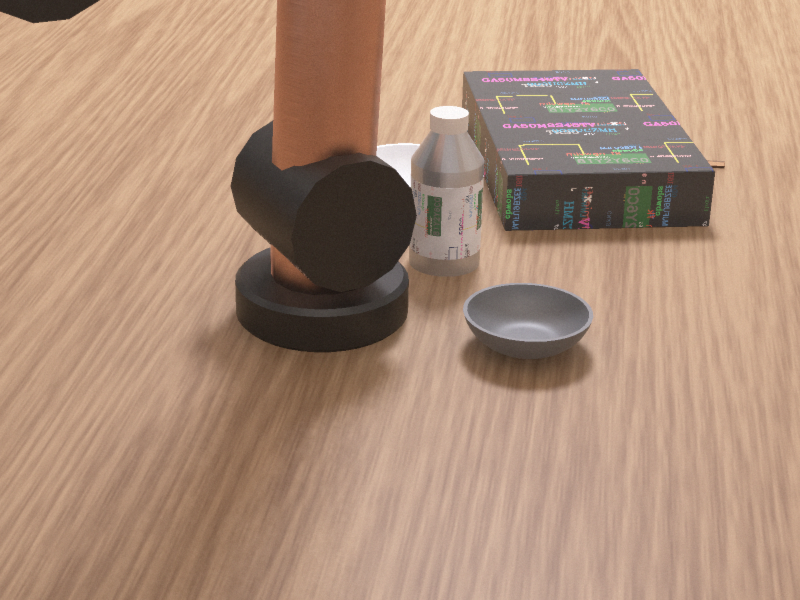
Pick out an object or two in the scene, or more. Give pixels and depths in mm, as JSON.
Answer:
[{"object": "box", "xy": [584, 151], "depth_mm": 1365}]

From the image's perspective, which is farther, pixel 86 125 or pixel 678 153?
pixel 86 125

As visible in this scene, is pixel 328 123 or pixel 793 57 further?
pixel 793 57

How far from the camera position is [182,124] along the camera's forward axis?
5.103 ft

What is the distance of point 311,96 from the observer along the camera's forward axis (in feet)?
3.533

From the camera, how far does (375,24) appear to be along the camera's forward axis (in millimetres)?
1071

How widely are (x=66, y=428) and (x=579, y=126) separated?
59.7 centimetres

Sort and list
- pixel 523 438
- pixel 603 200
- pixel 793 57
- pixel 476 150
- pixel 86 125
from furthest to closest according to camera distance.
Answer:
pixel 793 57
pixel 86 125
pixel 603 200
pixel 476 150
pixel 523 438

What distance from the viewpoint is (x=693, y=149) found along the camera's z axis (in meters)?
1.375

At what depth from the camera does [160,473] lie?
0.988 metres

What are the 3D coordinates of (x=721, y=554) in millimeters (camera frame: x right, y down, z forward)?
(189, 150, 922)

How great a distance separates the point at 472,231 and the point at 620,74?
392mm

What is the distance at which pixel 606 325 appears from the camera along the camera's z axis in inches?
46.56

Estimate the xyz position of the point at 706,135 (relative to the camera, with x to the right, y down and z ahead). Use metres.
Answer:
(0.305, -0.164, 1.557)

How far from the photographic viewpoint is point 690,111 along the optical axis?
1.620 metres

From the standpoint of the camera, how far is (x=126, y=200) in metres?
1.380

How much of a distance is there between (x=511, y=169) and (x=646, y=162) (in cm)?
12.0

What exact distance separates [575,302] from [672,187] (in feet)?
0.729
